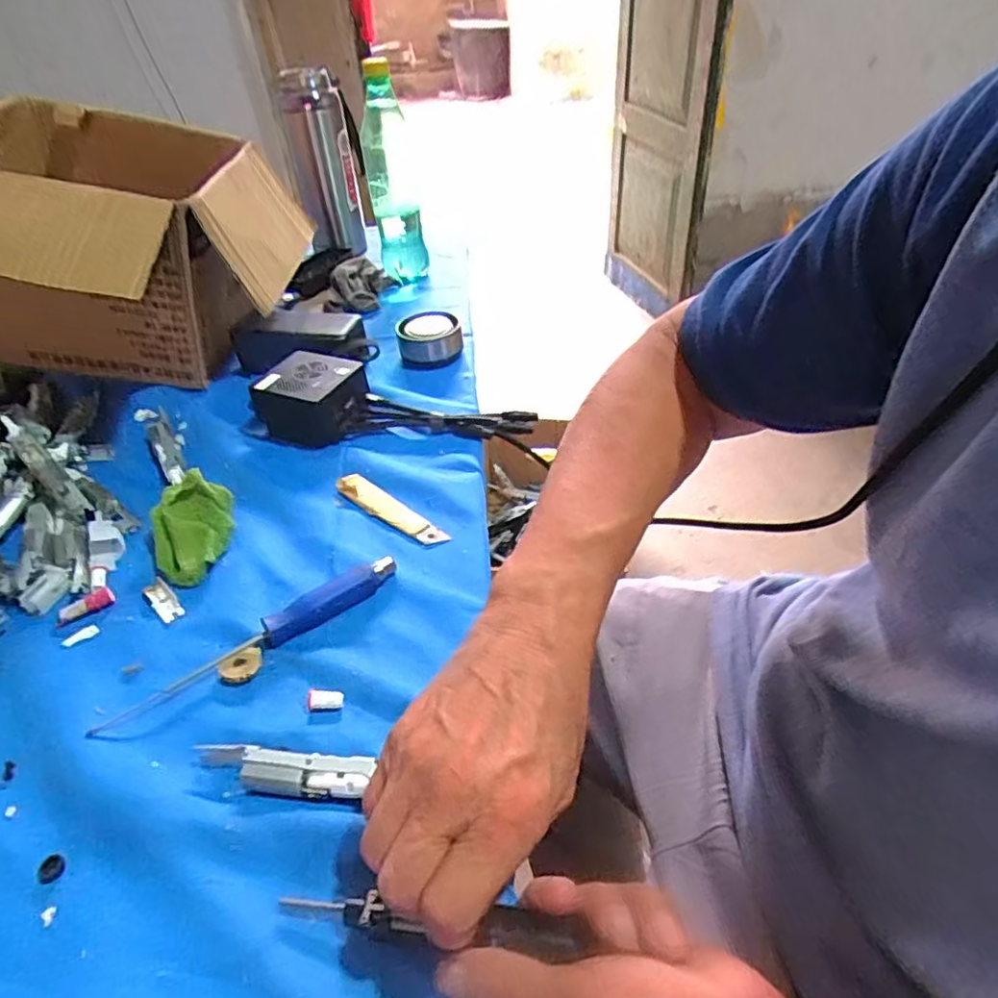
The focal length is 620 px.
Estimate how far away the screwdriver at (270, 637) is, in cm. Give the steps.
Edge pixels: (86, 733), (394, 572)
Real span across the view ≈ 21.4 cm
Span in the image = √((394 - 86)² + (733 - 572)²) = 348 px
Distance from the camera = focal length × real span / span in the image = 620 × 21.4 / 348 = 38.1 cm
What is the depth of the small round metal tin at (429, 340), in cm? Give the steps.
Edge pixels: (396, 338), (463, 338)
Real span across the view ≈ 6.9 cm
Span in the image = 463 - 396 = 67 px
Distance from the camera = focal length × real span / span in the image = 620 × 6.9 / 67 = 63.9 cm
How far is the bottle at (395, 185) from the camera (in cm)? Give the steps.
Edge pixels: (372, 57), (408, 284)
Real span across the view ≈ 27.9 cm
Span in the image = √((408 - 372)² + (284 - 57)²) = 230 px
Distance from the camera = focal length × real span / span in the image = 620 × 27.9 / 230 = 75.2 cm
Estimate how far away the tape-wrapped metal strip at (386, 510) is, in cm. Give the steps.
Edge pixels: (340, 477), (441, 543)
Real span across the view ≈ 9.2 cm
Span in the image = √((441 - 340)² + (543 - 477)²) = 121 px
Distance from the camera = focal length × real span / span in the image = 620 × 9.2 / 121 = 47.1 cm
